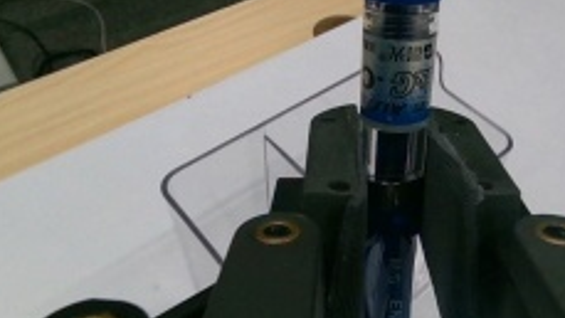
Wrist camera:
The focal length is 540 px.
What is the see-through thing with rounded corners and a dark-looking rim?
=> It's a clear plastic container, perhaps an organizer.
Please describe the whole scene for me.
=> Two dark gripper fingers close around a blue pen with a printed label, keeping it vertical. Behind them, a clear plastic container sits on a white surface. A strip of light wood runs along the far side, with a dark area and some cables beyond it.
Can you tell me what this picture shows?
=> A dark gripper is holding a blue pen upright in front of a clear plastic container on a white surface.
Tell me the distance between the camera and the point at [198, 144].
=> About 329 millimetres
